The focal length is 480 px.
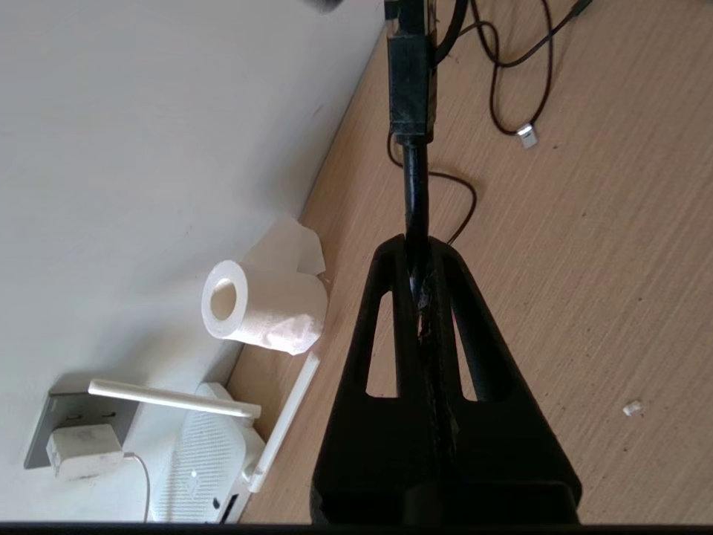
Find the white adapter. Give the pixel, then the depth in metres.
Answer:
(83, 452), 0.479 metres

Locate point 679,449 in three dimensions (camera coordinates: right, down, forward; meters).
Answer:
(0.189, 0.107, 0.272)

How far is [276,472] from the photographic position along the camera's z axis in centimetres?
50.9

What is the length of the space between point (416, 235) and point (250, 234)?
43.4 centimetres

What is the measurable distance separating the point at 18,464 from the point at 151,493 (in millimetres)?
166

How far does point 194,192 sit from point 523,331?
0.325 m

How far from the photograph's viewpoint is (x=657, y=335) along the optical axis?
0.948ft

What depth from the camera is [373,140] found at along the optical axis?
0.487 meters

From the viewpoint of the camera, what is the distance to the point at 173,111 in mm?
431

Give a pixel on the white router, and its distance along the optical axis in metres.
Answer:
(206,461), 0.545 metres

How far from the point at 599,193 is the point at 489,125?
11.2 centimetres

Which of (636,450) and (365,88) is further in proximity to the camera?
(365,88)

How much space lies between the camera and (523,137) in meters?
0.373

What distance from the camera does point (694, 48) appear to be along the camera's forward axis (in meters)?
0.300

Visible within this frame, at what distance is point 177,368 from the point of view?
548 mm

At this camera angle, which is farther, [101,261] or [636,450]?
[101,261]

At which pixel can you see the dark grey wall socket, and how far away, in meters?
[65,415], 0.489 meters

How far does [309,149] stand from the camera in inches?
20.75

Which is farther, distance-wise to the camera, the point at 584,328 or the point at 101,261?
the point at 101,261

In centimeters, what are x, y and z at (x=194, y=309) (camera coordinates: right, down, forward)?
(-17.3, 4.5, 52.9)
